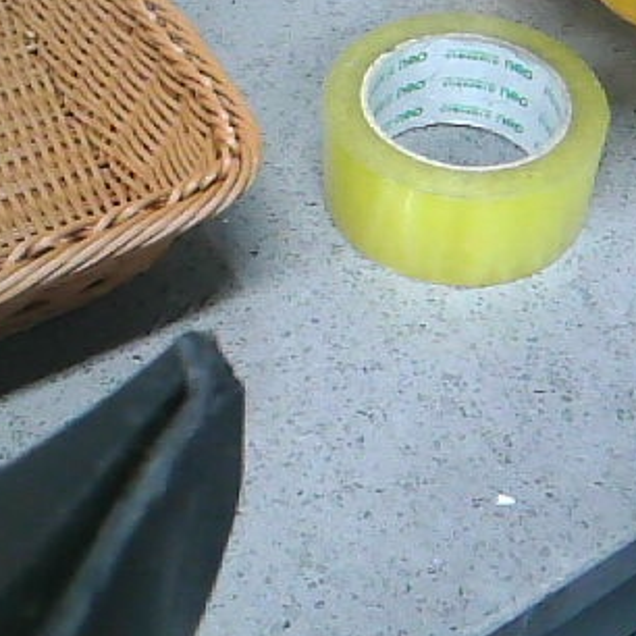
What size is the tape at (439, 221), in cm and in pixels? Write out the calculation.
Physical span: about 10.2 cm
Edges: (325, 150), (601, 150)
Span in pixels = 601 - 325 = 276 px
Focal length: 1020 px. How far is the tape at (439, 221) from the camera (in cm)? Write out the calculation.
Distance = focal length * physical span / span in pixels = 1020 * 10.2 / 276 = 37.7 cm
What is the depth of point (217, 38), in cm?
48.0
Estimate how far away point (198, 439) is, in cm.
9.7
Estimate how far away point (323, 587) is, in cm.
30.1
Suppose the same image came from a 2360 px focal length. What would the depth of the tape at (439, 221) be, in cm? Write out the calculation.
Distance = focal length * physical span / span in pixels = 2360 * 10.2 / 276 = 87.2 cm
